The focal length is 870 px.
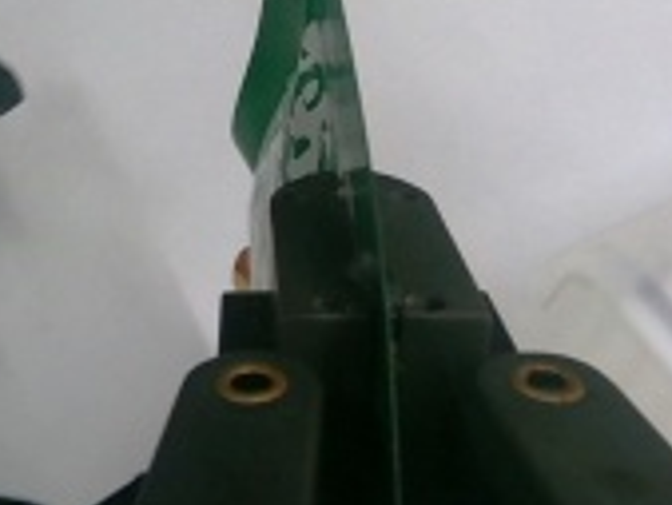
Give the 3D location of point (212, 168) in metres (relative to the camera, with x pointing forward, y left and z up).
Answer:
(0.377, 0.055, 0.037)

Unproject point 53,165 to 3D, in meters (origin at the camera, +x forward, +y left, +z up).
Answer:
(0.369, 0.124, 0.038)

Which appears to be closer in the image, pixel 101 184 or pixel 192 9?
pixel 101 184

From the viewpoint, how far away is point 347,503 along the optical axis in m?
0.085

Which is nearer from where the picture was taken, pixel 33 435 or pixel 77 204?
pixel 33 435

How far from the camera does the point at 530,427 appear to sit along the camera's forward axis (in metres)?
0.068

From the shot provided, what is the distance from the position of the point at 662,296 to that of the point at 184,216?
19.8 centimetres

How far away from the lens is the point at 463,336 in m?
0.081

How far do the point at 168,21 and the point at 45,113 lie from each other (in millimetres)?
81

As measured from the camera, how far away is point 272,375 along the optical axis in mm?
74

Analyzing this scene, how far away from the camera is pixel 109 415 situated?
0.313 m

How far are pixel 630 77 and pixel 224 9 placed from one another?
206 mm

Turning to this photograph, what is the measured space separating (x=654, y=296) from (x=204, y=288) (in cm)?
18.2

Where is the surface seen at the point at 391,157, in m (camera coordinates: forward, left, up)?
(0.393, -0.024, 0.044)

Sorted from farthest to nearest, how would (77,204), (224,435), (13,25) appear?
(13,25) > (77,204) > (224,435)

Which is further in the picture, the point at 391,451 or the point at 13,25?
the point at 13,25

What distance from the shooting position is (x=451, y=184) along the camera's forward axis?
0.387m

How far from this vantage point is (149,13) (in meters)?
0.424

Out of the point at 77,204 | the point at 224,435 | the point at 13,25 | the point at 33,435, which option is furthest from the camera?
the point at 13,25

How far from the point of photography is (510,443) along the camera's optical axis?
0.220 ft

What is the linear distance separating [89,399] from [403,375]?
0.257m

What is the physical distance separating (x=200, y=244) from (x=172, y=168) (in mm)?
41

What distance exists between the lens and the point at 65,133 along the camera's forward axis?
14.92 inches
